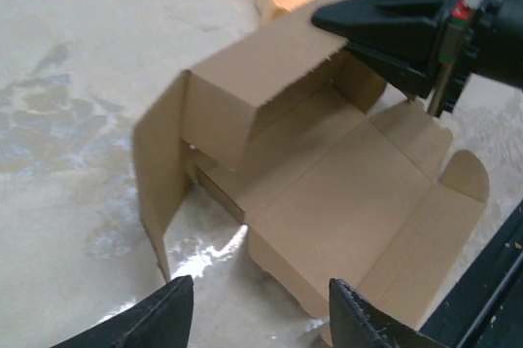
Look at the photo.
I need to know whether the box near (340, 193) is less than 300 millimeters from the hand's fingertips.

Yes

